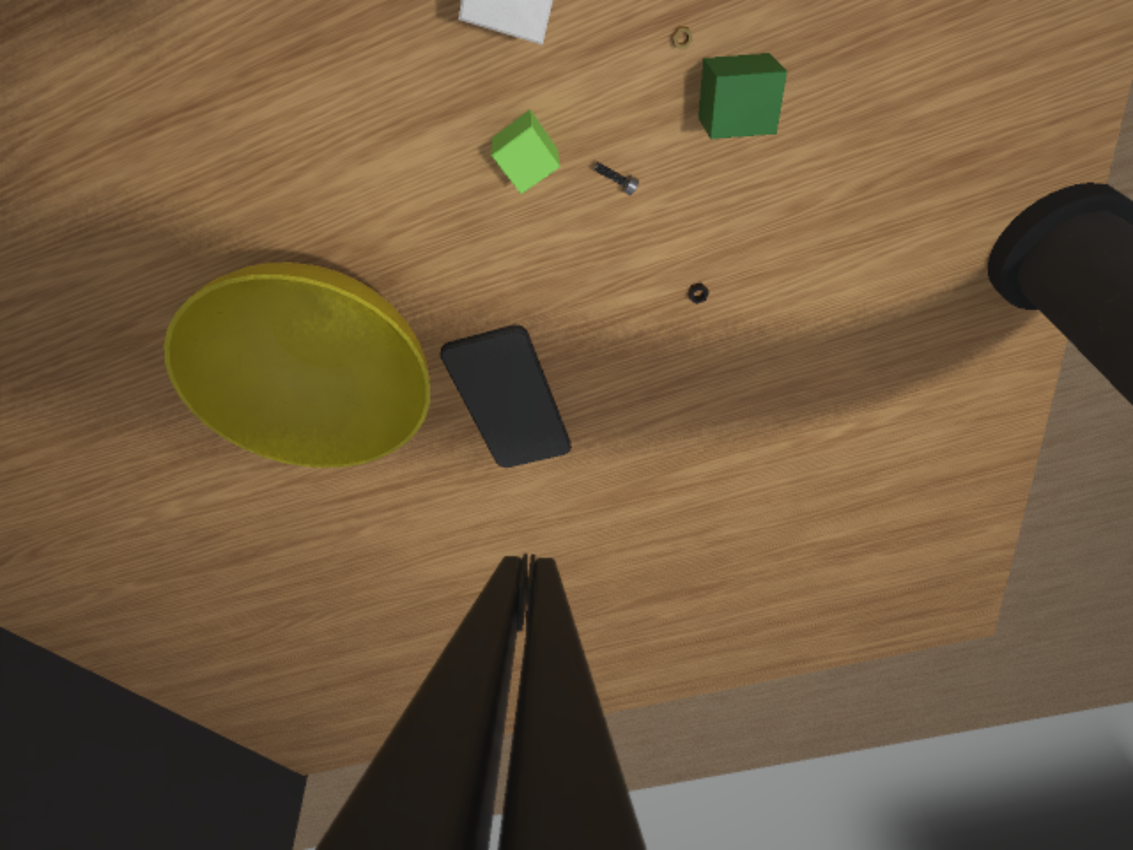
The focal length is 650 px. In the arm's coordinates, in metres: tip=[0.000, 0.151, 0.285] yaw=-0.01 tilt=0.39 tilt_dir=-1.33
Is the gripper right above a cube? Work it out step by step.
Cube: at (524, 151)
Going straight down, the gripper lands at: (519, 162)
Offset right in the picture ≈ 0.003 m
Offset up in the picture ≈ 0.007 m
Picture right, in the arm's axes = (cos(yaw), sin(yaw)) = (cos(-0.01), sin(-0.01)) = (1.000, -0.010)
Picture up, in the arm's axes = (-sin(yaw), cos(yaw)) = (0.010, 1.000)
Move = offset right * picture right + offset up * picture up = 0.003 * (1.000, -0.010) + 0.007 * (0.010, 1.000) = (0.003, 0.007) m
New position = tip + move = (0.000, 0.151) + (0.003, 0.007) = (0.003, 0.158) m
Distance to move = sqrt(0.003^2 + 0.007^2) = 0.008 m
Lined up (within 0.02 m)? 0.008 < 0.02, so yes
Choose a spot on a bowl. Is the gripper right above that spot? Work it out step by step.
Bowl: at (300, 365)
Going straight down, the gripper lands at: (519, 162)
Offset right in the picture ≈ -0.170 m
Offset up in the picture ≈ -0.164 m
Picture right, in the arm's axes = (cos(yaw), sin(yaw)) = (cos(-0.01), sin(-0.01)) = (1.000, -0.010)
Picture up, in the arm's axes = (-sin(yaw), cos(yaw)) = (0.010, 1.000)
Move = offset right * picture right + offset up * picture up = -0.170 * (1.000, -0.010) + (-0.164) * (0.010, 1.000) = (-0.172, -0.162) m
New position = tip + move = (0.000, 0.151) + (-0.172, -0.162) = (-0.172, -0.011) m
Distance to move = sqrt((-0.172)^2 + (-0.162)^2) = 0.236 m
Lined up (within 0.02 m)? 0.236 >= 0.02, so no
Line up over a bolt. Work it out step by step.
Bolt: at (625, 183)
Going straight down, the gripper lands at: (519, 162)
Offset right in the picture ≈ 0.065 m
Offset up in the picture ≈ -0.021 m
Picture right, in the arm's axes = (cos(yaw), sin(yaw)) = (cos(-0.01), sin(-0.01)) = (1.000, -0.010)
Picture up, in the arm's axes = (-sin(yaw), cos(yaw)) = (0.010, 1.000)
Move = offset right * picture right + offset up * picture up = 0.065 * (1.000, -0.010) + (-0.021) * (0.010, 1.000) = (0.065, -0.022) m
New position = tip + move = (0.000, 0.151) + (0.065, -0.022) = (0.065, 0.129) m
Distance to move = sqrt(0.065^2 + (-0.022)^2) = 0.069 m
Lined up before the move (within 0.02 m)? 0.069 >= 0.02, so no
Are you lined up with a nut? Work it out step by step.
Nut: at (687, 41)
Going straight down, the gripper lands at: (519, 162)
Offset right in the picture ≈ 0.093 m
Offset up in the picture ≈ 0.057 m
Picture right, in the arm's axes = (cos(yaw), sin(yaw)) = (cos(-0.01), sin(-0.01)) = (1.000, -0.010)
Picture up, in the arm's axes = (-sin(yaw), cos(yaw)) = (0.010, 1.000)
Move = offset right * picture right + offset up * picture up = 0.093 * (1.000, -0.010) + 0.057 * (0.010, 1.000) = (0.094, 0.056) m
New position = tip + move = (0.000, 0.151) + (0.094, 0.056) = (0.094, 0.207) m
Distance to move = sqrt(0.094^2 + 0.056^2) = 0.109 m
Lined up (within 0.02 m)? 0.109 >= 0.02, so no
